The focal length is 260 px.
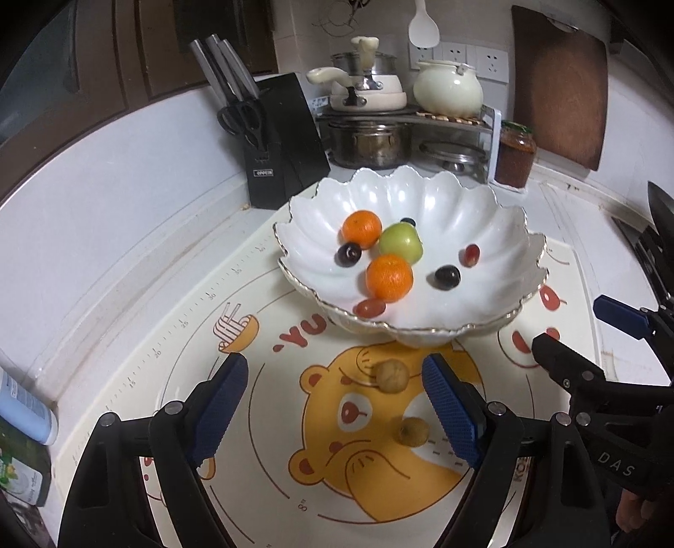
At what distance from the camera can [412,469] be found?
0.475 feet

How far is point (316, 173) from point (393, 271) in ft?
1.061

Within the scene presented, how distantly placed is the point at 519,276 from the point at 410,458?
197 millimetres

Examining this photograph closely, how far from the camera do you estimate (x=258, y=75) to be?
441 mm

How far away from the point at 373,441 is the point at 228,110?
0.439 metres

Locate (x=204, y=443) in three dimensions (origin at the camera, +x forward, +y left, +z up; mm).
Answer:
(65, 42, -51)

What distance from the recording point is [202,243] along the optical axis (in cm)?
38.9

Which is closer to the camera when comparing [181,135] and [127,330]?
[127,330]

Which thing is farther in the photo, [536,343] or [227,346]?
[227,346]

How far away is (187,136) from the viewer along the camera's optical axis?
31.6cm

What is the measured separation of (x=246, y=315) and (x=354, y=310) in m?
0.119

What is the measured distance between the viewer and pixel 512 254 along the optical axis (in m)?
0.241

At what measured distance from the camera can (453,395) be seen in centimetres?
8.0

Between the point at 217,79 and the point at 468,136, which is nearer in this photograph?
the point at 217,79

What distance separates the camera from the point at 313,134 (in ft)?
1.364

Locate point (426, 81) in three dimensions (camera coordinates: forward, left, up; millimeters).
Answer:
(388, -191, 425)

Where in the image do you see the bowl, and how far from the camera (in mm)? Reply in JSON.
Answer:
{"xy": [497, 227], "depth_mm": 274}

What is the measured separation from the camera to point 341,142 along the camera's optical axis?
513 mm
